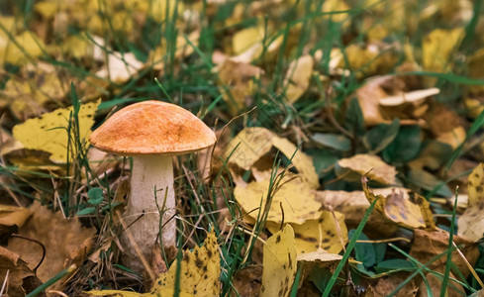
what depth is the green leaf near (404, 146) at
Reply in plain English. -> The distance between the lens and the green leaf near (404, 146) is 52.0cm.
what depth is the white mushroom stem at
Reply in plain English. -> The distance between the lens and the white mushroom stem is 40.2cm.
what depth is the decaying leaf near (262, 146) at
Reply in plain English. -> The distance between the lens and the decaying leaf near (262, 146) is 48.2cm.
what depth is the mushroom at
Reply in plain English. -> The distance between the lens and the mushroom is 39.2cm.
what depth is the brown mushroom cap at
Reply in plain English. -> The distance between the lens and the brown mushroom cap is 36.5cm.
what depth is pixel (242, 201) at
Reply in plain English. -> The distance between the lens and pixel (242, 201) is 41.8cm.
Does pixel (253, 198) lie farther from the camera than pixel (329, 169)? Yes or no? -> no
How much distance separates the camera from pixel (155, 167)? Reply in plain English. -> In camera coordinates, pixel (155, 167) has a depth of 39.2cm.
